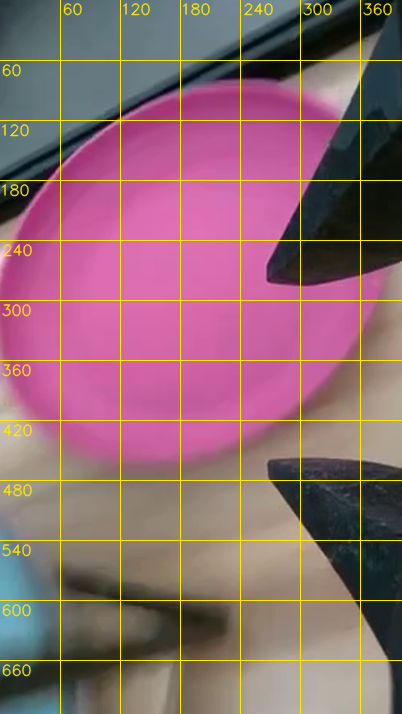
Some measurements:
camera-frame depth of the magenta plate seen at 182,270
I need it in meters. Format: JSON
{"value_m": 0.265}
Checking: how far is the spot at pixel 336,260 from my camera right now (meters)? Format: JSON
{"value_m": 0.096}
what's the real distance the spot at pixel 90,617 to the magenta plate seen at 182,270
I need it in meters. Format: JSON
{"value_m": 0.170}
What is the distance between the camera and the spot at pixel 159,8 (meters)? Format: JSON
{"value_m": 1.761}
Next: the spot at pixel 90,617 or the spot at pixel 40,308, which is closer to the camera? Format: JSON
{"value": "spot at pixel 90,617"}
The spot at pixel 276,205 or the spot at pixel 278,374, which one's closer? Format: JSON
{"value": "spot at pixel 278,374"}
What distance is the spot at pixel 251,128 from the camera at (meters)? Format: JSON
{"value_m": 0.260}
